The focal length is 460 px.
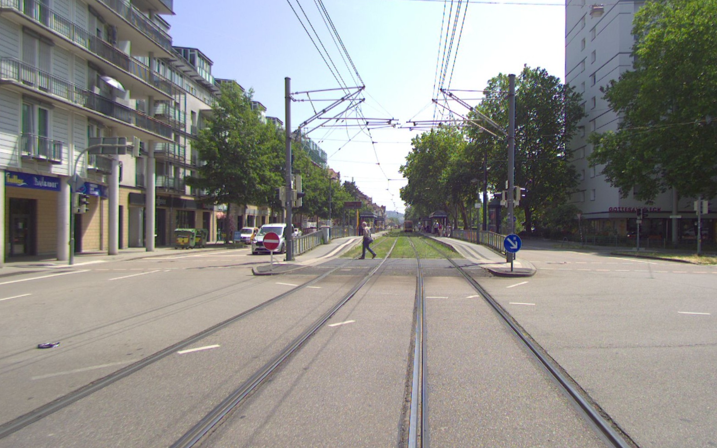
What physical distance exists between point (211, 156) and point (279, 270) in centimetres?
2717

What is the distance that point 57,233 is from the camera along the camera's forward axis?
2212cm

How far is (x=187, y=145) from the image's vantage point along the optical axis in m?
42.9

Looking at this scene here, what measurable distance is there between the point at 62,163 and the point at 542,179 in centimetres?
5124

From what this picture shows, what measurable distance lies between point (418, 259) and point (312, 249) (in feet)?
26.7

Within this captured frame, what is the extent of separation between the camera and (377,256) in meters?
21.8

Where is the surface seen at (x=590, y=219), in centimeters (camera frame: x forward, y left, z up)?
(4730, -2465, 50)

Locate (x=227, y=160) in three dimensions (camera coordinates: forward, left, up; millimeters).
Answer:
(38184, 10858, 5109)

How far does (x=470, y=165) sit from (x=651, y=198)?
21.9m

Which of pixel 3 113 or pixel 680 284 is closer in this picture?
pixel 680 284

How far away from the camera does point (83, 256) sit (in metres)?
23.9

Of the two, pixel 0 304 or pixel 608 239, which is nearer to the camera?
pixel 0 304

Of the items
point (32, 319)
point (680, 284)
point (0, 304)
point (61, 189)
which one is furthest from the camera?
point (61, 189)

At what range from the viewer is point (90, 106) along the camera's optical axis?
23.5 meters

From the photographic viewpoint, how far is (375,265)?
17.6m

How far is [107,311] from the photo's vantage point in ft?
27.8

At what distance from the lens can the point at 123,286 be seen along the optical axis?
1216 cm

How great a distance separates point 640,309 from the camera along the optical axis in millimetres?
8020

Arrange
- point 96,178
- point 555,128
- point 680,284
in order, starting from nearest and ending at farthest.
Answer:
1. point 680,284
2. point 96,178
3. point 555,128

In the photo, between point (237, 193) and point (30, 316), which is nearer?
point (30, 316)

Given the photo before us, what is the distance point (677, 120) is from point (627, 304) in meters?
31.8

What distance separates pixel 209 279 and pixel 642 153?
33870 mm

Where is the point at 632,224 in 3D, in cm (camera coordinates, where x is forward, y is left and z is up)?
(5504, -3388, -9)
